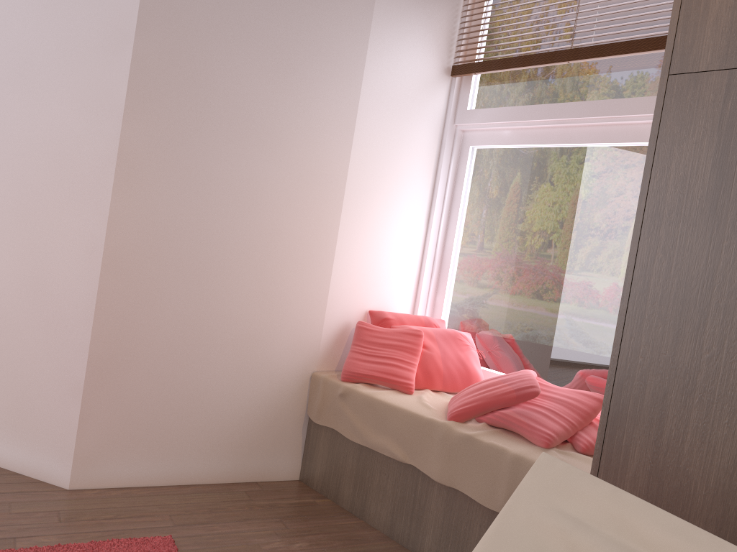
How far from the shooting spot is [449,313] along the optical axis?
11.1ft

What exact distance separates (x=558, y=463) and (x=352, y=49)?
220 centimetres

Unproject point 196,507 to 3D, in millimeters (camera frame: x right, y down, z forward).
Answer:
(-695, 934, 2575)

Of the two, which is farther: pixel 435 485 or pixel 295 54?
pixel 295 54

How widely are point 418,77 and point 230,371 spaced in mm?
1704

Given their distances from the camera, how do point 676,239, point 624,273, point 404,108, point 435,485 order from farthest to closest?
point 404,108 → point 624,273 → point 435,485 → point 676,239

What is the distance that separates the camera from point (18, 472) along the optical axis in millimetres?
2624

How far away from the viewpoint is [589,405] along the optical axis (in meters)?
2.40

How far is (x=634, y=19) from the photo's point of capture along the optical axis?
2.72m

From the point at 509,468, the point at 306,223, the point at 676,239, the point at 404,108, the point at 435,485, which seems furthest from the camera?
the point at 404,108

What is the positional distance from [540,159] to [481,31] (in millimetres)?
732

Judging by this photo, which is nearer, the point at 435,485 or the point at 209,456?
the point at 435,485

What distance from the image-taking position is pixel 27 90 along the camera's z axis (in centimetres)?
264

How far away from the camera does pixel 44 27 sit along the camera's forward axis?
261 cm

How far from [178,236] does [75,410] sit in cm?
80

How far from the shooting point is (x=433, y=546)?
241cm

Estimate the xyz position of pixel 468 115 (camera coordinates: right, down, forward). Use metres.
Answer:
(0.52, -0.84, 3.32)

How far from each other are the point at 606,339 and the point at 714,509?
42.6 inches

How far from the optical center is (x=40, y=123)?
2612 millimetres

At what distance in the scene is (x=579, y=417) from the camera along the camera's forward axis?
2.36m

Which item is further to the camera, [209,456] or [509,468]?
[209,456]

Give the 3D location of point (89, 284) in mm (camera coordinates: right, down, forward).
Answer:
(-1104, 33, 2527)

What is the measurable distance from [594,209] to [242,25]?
5.63 feet
